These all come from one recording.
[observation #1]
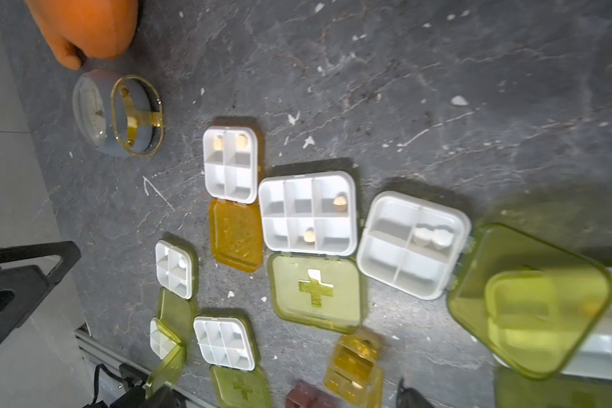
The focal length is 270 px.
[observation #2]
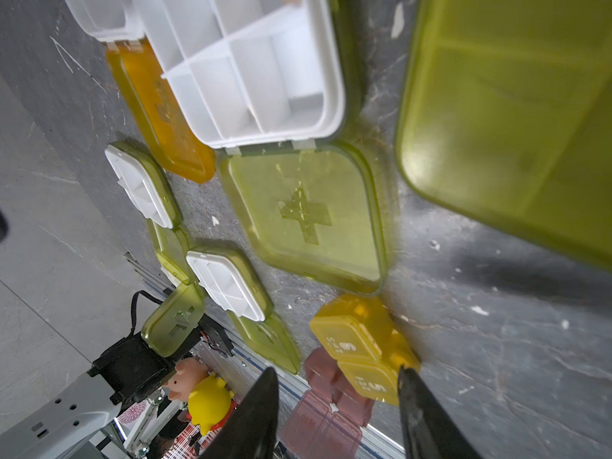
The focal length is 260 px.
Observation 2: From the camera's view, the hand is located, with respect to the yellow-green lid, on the right.
